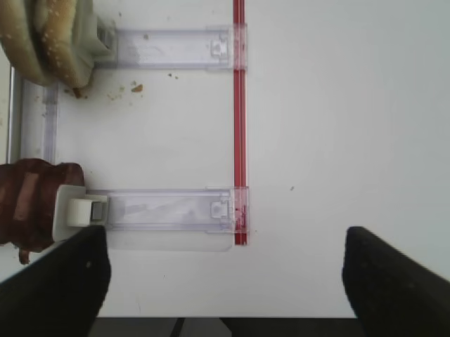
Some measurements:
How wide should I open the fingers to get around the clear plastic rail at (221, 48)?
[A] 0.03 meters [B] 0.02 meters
A
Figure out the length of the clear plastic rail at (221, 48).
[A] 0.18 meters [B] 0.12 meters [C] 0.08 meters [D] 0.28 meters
B
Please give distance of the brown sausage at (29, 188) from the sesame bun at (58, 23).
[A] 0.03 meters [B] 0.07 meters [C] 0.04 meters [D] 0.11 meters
D
